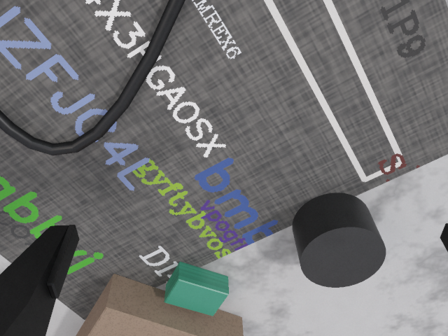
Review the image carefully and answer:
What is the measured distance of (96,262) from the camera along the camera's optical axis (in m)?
0.287

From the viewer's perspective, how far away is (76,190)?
0.254 metres

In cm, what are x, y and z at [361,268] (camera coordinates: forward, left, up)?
(25.3, -7.8, -5.8)

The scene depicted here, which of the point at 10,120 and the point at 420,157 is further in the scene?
the point at 420,157

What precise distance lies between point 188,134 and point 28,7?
95 mm

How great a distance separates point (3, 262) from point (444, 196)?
0.277 m

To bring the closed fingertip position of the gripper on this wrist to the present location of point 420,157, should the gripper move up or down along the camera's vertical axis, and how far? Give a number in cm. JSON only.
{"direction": "up", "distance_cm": 2.3}

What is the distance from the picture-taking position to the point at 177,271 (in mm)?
282

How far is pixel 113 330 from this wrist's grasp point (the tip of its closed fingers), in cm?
19.7

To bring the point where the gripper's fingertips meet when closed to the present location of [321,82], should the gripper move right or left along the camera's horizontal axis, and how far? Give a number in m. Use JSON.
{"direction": "right", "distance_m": 0.038}

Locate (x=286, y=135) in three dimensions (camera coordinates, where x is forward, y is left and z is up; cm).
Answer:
(23.7, -3.3, 1.7)

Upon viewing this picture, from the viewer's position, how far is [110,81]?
8.54 inches

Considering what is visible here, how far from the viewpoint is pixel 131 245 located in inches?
10.99

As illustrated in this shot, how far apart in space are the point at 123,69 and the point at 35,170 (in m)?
0.080

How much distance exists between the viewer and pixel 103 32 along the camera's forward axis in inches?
8.00

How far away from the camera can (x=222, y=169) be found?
9.77 inches

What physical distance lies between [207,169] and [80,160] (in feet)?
0.227

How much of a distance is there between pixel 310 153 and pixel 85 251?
0.500ft

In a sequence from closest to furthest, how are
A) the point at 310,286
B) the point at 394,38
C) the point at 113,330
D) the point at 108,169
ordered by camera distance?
the point at 394,38 < the point at 108,169 < the point at 113,330 < the point at 310,286

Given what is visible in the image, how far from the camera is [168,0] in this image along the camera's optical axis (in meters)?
0.192

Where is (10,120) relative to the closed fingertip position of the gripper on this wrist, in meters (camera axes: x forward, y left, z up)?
(0.102, 0.118, 0.041)

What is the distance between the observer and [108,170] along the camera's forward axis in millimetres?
246

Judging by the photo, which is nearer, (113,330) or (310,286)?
(113,330)

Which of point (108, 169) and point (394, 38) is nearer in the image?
point (394, 38)

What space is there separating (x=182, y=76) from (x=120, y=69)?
0.098 ft

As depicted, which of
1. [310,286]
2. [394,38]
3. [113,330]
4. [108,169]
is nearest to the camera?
[394,38]

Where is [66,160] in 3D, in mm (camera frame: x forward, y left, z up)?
(242, 86, 4)
